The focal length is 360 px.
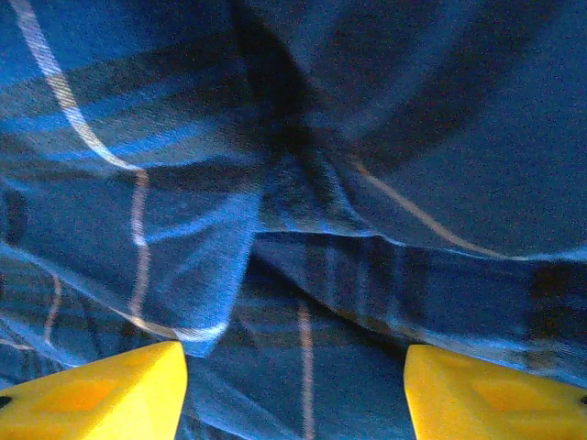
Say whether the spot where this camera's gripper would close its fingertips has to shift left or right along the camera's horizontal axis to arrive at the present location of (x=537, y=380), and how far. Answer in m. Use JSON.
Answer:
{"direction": "right", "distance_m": 0.047}

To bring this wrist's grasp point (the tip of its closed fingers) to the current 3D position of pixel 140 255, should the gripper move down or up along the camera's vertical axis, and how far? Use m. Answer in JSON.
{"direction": "up", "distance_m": 0.028}

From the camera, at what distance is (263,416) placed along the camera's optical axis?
0.13m

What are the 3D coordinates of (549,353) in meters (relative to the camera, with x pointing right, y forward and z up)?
(0.063, 0.087, -0.032)

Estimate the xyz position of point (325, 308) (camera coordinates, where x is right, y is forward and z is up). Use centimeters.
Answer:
(1.0, 11.9, -2.8)

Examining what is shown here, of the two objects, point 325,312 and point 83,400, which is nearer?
point 83,400

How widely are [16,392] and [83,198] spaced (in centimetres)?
4.7

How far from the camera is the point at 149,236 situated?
0.298 feet

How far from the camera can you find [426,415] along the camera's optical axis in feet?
0.26

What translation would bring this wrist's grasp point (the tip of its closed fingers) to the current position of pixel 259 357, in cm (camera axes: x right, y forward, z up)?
(-1.3, 3.4, -1.2)

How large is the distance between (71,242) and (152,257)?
27mm

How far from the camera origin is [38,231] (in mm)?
103

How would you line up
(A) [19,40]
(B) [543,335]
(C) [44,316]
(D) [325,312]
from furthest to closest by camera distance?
(C) [44,316] > (D) [325,312] > (B) [543,335] > (A) [19,40]

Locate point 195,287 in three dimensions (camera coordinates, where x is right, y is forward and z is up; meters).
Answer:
(-0.025, 0.093, -0.017)

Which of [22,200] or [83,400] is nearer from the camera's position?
[83,400]

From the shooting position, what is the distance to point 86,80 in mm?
65

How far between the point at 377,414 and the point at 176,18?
11.8 centimetres

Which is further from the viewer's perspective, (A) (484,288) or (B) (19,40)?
(A) (484,288)

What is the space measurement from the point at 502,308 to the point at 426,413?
3.5cm

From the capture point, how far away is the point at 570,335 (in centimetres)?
8.6

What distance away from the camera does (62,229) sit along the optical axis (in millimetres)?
100

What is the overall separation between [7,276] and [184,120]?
0.18 m

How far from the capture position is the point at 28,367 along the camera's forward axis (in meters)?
0.23

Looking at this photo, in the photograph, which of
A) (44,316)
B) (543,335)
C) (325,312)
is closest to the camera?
(543,335)

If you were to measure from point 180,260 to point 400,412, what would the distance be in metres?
0.08

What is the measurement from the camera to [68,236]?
0.10 metres

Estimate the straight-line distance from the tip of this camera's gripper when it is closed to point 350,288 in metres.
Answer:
0.03
